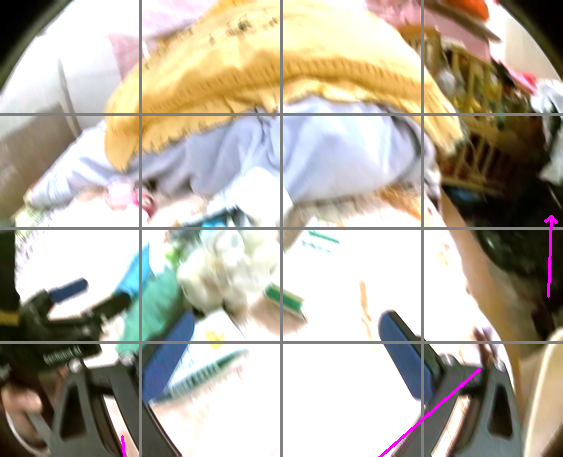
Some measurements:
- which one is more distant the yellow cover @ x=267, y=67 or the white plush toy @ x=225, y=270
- the yellow cover
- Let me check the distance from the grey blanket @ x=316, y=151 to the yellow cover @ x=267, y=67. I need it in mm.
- 141 millimetres
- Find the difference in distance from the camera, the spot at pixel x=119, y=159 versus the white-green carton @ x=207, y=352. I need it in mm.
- 174 millimetres
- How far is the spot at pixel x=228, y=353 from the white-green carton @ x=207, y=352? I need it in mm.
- 18 millimetres
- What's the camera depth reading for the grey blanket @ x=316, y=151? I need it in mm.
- 204 millimetres
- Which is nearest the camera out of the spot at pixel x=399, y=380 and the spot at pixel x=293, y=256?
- the spot at pixel x=399, y=380
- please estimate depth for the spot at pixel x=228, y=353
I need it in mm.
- 157 millimetres
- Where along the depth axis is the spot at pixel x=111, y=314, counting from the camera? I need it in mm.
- 130 millimetres
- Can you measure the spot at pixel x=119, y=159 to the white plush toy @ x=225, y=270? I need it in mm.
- 395 millimetres
